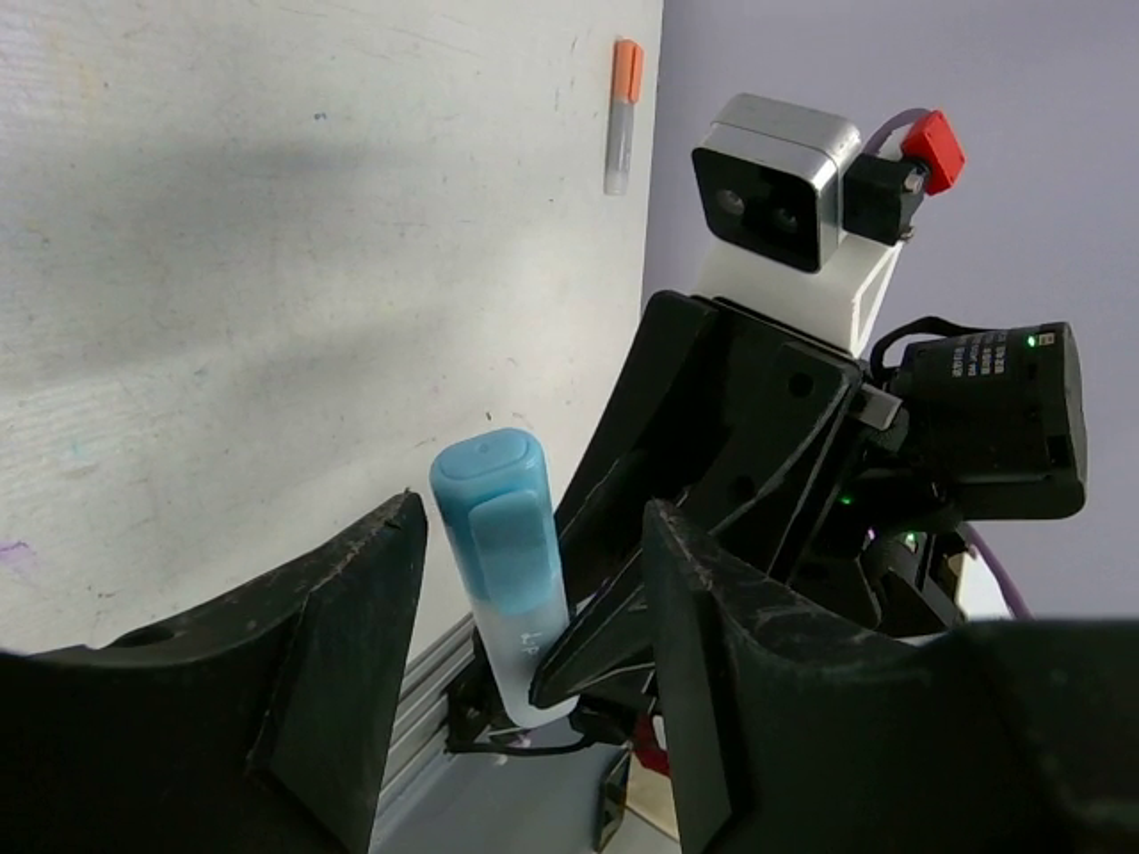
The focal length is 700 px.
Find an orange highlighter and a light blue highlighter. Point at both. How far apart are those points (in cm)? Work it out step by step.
Orange highlighter: at (627, 54), depth ≈ 55.0 cm
Light blue highlighter: at (488, 479), depth ≈ 13.8 cm
Offset across the image ≈ 31.8 cm
Depth offset = 55.0 − 13.8 = 41.2 cm
Total distance = √(offset across the image² + depth offset²) = √(31.8² + 41.2²) = 52.0 cm
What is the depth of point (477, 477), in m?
0.138
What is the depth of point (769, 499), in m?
0.205
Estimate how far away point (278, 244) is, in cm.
31.5
